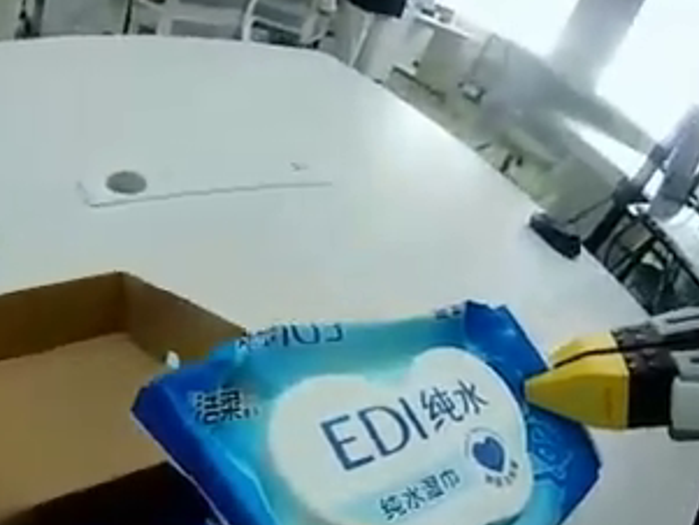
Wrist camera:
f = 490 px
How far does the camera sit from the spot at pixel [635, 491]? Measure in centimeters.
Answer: Maybe 38.1 cm.
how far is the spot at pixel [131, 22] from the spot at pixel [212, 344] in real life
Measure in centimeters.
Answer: Straight line: 254.2 cm.
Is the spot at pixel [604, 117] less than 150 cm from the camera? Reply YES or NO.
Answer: NO
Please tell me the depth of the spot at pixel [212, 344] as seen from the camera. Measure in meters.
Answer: The camera is 0.218 m from the spot at pixel [212, 344].
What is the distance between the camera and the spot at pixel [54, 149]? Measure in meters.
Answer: It's roughly 0.450 m from the lens.
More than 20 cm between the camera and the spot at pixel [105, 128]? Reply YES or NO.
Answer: YES
